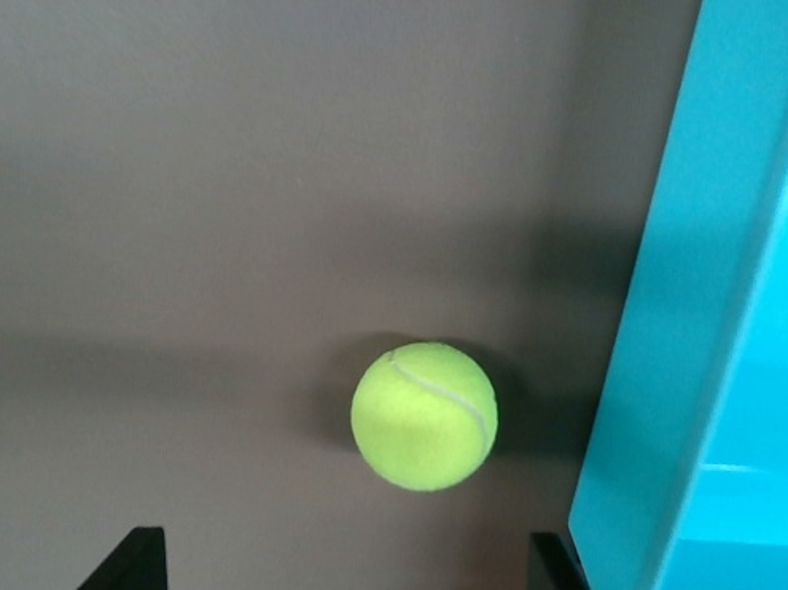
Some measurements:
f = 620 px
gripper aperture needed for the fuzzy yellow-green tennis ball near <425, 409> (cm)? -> 6.4
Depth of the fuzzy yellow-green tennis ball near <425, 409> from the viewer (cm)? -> 25.8
